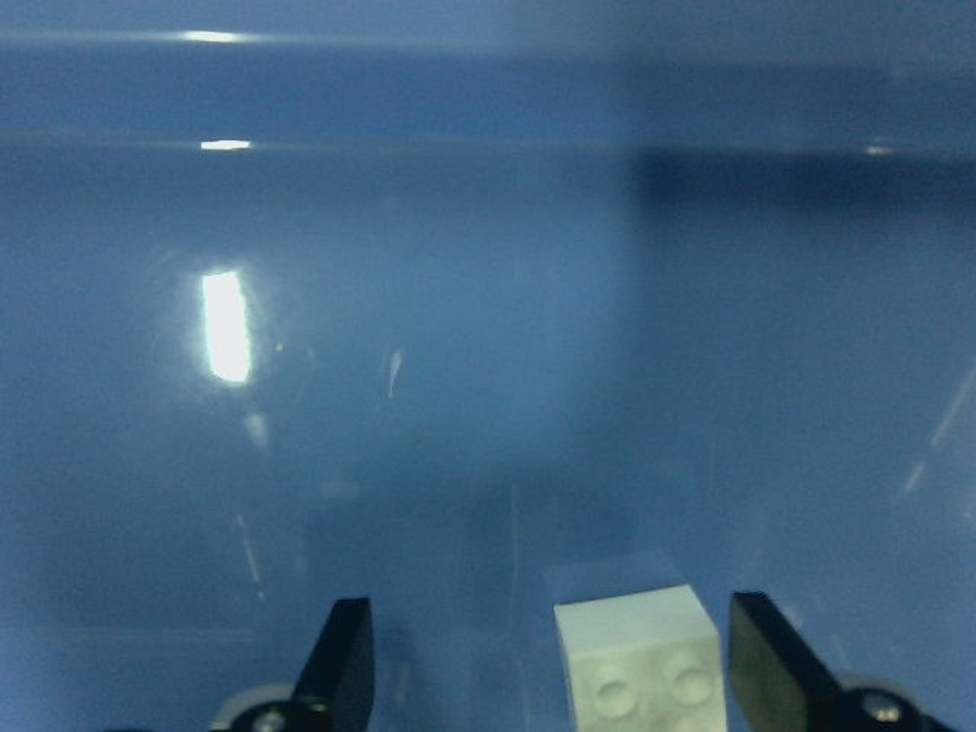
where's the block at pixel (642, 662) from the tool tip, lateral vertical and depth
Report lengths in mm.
right by 19, down by 2, back by 13
